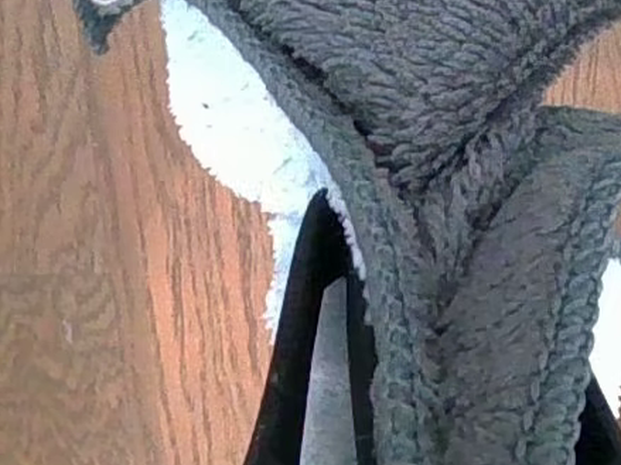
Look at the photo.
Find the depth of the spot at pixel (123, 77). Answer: 46.3 cm
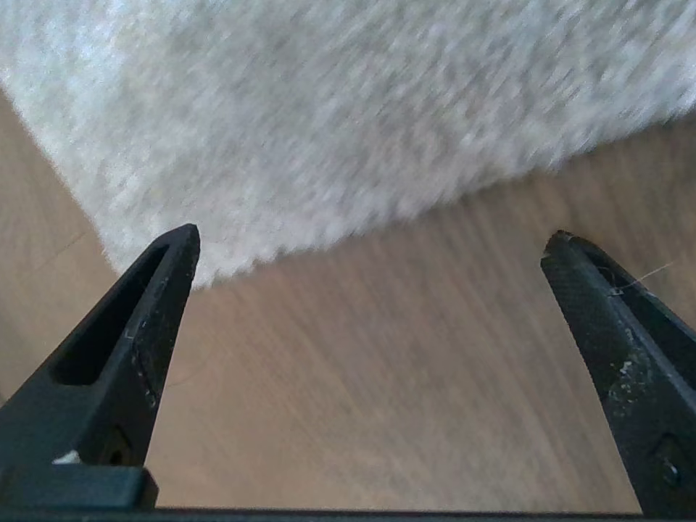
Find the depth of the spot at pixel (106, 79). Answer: 18.2 cm
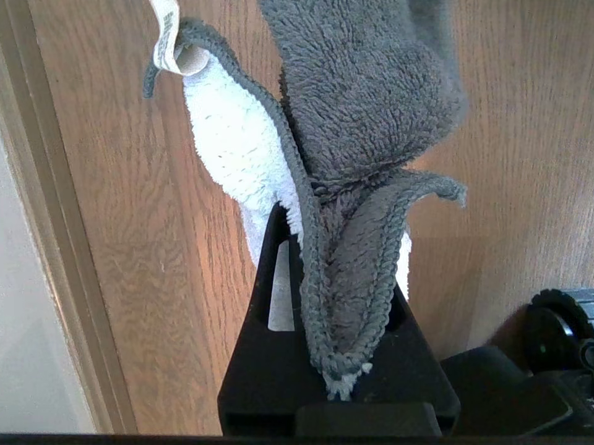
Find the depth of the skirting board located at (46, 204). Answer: 42.6 cm
